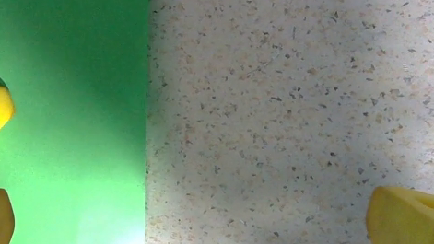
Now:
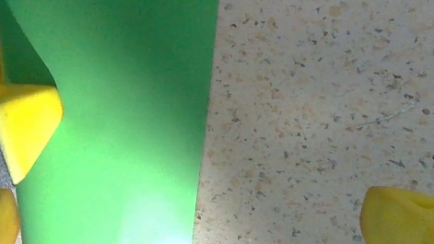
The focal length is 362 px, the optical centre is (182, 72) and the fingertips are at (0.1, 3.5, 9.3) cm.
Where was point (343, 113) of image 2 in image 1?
[235, 66]
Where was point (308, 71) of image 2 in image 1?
[208, 38]
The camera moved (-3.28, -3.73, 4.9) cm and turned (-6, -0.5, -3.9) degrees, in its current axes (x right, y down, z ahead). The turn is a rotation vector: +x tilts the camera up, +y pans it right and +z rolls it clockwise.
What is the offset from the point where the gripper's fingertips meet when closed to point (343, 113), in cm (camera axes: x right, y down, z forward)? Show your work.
Match in image 1: (235, 66)
Lens distortion: small
Without the rotation = (235, 66) rotated by (6, 0.5, 3.9) degrees = (240, 32)
Shift in x = 240 − 343 = -103 px
Pixels from centre = 240 − 182 = 58 px
Depth = (focal length × move right − pixels from centre × move ahead) / shift = (362 × (-3.28) − 58 × 4.9) / (-103) = (-1187.36 − 284.2) / (-103) = -1471.56 / (-103) = 14.3 cm
Right of the camera = (x − centre x) × depth / focal length = (343 − 182) × 14.3 / 362 = 6.4 cm
Down from the camera = (y − centre y) × depth / focal length = (113 − 72) × 14.3 / 362 = 1.6 cm
From the fingertips = (right, down, depth) − fingertips = (6.4, 1.6, 14.3) − (0.1, 3.5, 9.3) = (6.3, -1.9, 5.0) cm
Between the fingers? no
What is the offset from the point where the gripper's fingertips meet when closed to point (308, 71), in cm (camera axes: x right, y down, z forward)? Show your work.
Match in image 1: (208, 38)
Lens distortion: small
Without the rotation = (208, 38) rotated by (6, 0.5, 3.9) degrees = (215, 1)
Shift in x = 215 − 308 = -93 px
Pixels from centre = 215 − 182 = 33 px
Depth = (focal length × move right − pixels from centre × move ahead) / shift = (362 × (-3.28) − 33 × 4.9) / (-93) = (-1187.36 − 161.7) / (-93) = -1349.06 / (-93) = 14.5 cm
Right of the camera = (x − centre x) × depth / focal length = (308 − 182) × 14.5 / 362 = 5.0 cm
Down from the camera = (y − centre y) × depth / focal length = (71 − 72) × 14.5 / 362 = 0.0 cm
From the fingertips = (right, down, depth) − fingertips = (5.0, 0.0, 14.5) − (0.1, 3.5, 9.3) = (4.9, -3.5, 5.2) cm
Between the fingers? no
